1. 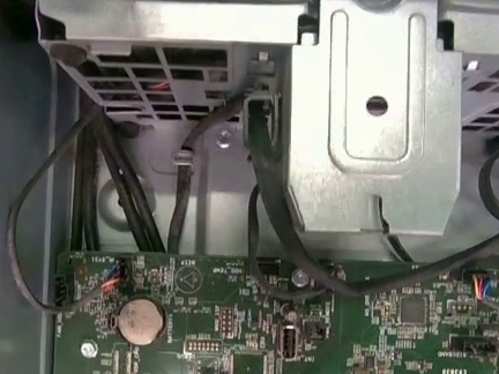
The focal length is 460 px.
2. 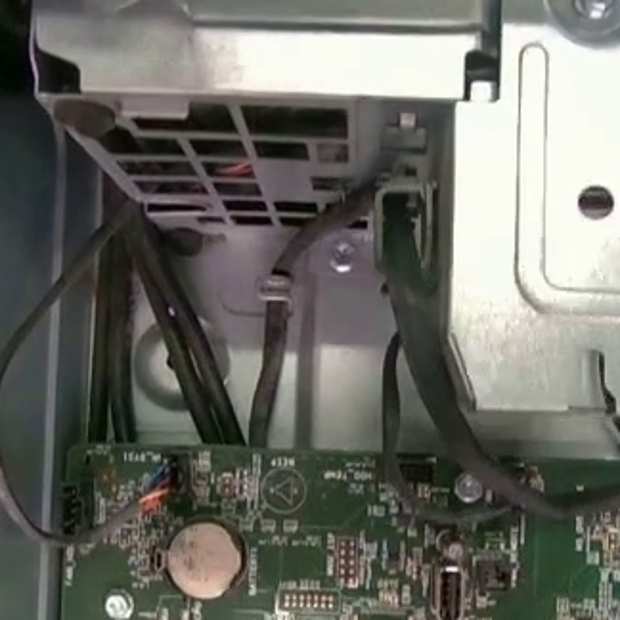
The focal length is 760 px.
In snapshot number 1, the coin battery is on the left.
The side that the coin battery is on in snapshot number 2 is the left.
